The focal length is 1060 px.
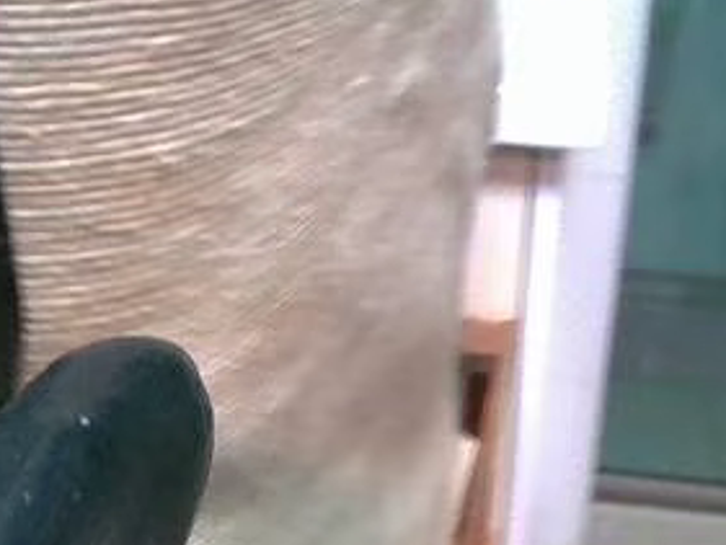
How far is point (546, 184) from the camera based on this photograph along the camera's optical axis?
678mm

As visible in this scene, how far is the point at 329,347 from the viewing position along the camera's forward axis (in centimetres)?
20.2

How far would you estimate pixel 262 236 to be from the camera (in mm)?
170

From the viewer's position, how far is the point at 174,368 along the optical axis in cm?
9.7

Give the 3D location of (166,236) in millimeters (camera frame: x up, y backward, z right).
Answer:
(5, -153, -28)

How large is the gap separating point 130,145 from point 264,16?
3.0 centimetres

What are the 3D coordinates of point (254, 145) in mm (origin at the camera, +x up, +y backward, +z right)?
(19, -163, -16)

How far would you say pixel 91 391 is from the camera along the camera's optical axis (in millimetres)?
85

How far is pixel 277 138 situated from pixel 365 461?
0.093 m

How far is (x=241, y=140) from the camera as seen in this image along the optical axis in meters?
0.160

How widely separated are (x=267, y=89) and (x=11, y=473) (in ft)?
0.325

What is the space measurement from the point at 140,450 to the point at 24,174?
0.069m

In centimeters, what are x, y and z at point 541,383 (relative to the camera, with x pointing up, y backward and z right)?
(-8.0, -73.7, 12.6)

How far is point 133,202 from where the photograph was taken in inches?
5.80

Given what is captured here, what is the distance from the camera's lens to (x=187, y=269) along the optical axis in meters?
0.157

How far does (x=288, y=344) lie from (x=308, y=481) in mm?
34

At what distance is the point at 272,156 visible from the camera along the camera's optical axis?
0.552 ft
